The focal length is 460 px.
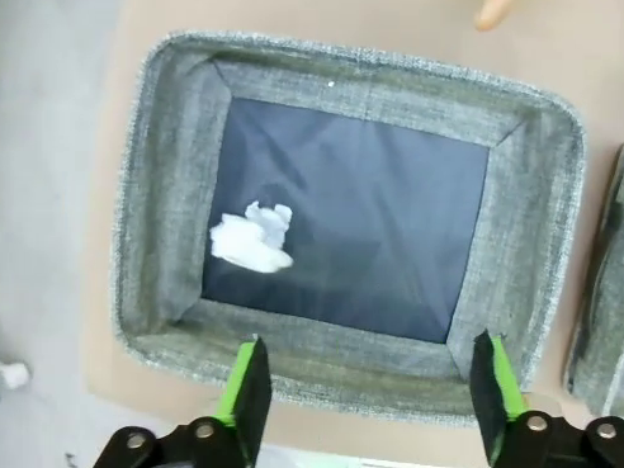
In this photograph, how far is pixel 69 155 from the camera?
51.23 inches

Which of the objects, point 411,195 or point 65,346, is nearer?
point 411,195

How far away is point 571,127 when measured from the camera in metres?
0.252

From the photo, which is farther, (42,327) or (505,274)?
(42,327)

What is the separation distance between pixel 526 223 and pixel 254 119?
0.727ft

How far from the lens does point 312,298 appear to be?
1.186 ft

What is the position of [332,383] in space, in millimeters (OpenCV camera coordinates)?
(14, 106, 315)

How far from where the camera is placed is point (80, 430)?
143.0 centimetres

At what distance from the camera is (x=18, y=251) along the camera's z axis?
53.81 inches

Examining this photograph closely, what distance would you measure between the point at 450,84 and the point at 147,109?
19.8cm

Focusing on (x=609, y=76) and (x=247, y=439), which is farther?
(x=609, y=76)

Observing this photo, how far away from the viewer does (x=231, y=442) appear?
0.099m

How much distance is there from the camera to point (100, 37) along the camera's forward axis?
1242mm

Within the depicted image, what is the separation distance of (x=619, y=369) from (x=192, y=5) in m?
0.437

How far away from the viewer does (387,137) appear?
33.7 cm

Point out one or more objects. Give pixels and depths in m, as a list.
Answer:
- white paper ball (254, 239): 0.359 m

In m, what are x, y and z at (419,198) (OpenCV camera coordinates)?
(0.081, -0.027, 0.342)

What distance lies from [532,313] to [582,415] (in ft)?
0.571
